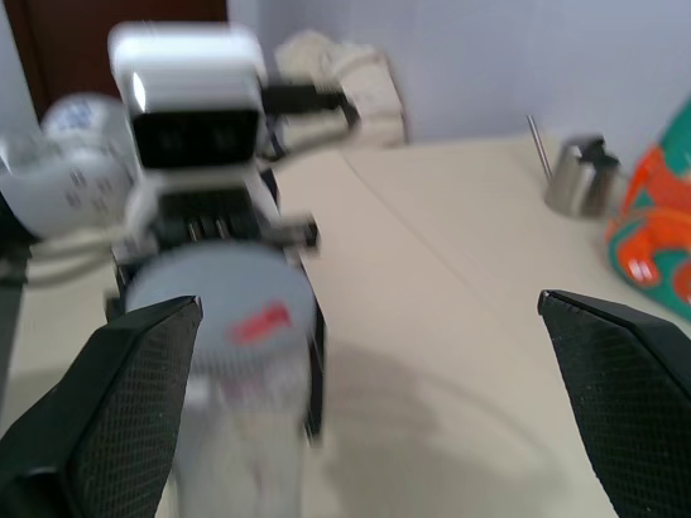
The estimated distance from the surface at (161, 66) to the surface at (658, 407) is 0.15 meters.
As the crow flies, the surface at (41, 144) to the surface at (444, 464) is 0.30 meters.
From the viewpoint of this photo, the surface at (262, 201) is 0.20 meters away.
